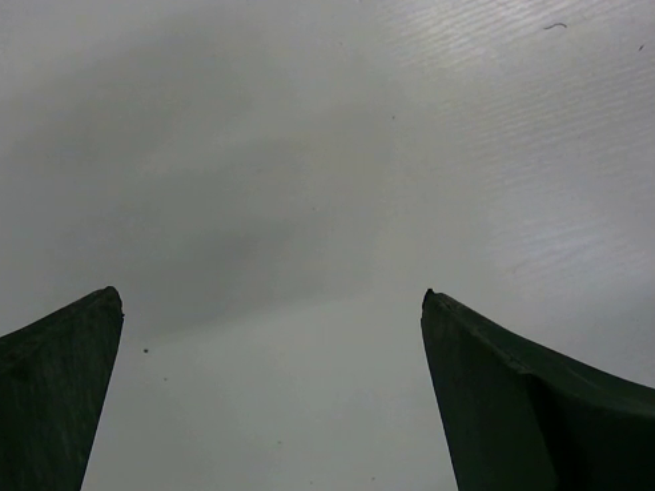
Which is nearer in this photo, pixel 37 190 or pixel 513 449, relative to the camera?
pixel 513 449

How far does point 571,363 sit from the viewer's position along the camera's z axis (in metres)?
0.095

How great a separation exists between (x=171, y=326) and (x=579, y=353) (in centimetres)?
23.7

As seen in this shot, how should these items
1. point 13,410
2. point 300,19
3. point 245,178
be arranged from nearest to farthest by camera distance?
point 13,410 < point 300,19 < point 245,178

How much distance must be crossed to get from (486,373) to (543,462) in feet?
0.078

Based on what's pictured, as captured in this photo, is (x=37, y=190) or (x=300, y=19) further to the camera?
(x=37, y=190)

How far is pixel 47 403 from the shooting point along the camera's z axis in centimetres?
10.2

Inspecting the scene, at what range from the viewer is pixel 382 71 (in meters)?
0.253

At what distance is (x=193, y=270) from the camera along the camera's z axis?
29.3 centimetres

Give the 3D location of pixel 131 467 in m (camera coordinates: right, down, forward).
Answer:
(-0.134, 0.152, 0.347)

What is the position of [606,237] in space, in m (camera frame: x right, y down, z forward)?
(0.145, -0.004, 0.281)

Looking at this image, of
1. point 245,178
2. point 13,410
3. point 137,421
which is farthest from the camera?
point 137,421

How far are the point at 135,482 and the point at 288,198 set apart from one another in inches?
9.11

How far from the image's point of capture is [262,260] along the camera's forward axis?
29.0 cm

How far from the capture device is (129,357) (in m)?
0.315

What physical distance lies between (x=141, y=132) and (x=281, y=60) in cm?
8.2

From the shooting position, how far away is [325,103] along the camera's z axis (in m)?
0.259

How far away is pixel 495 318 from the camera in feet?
0.982

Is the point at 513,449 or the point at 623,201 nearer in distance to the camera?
the point at 513,449

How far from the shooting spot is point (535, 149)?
265mm

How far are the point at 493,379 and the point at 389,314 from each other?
20.1cm

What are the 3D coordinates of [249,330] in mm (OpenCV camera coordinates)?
(-46, 50, 307)

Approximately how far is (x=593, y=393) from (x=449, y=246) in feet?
0.685
